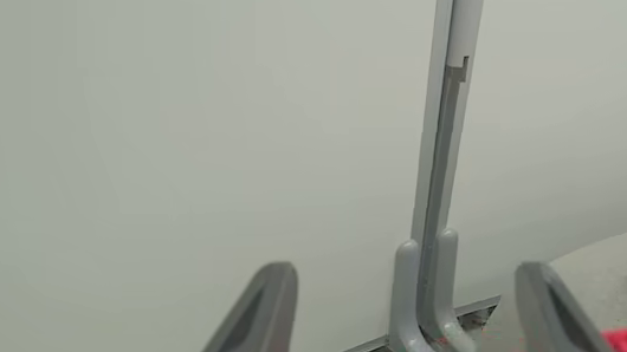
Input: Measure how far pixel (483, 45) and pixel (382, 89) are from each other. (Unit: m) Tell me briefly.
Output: 0.163 meters or so.
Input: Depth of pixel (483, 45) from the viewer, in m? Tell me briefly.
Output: That's 0.763 meters.
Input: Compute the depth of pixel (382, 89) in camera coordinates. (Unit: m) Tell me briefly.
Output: It's 0.715 meters away.
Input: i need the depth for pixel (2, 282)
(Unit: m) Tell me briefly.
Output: The depth is 0.583 meters.
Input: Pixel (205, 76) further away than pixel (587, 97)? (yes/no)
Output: no
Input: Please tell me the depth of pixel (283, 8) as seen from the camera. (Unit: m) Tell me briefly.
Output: Around 0.623 meters.
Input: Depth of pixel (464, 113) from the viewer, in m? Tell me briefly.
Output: That's 0.794 meters.
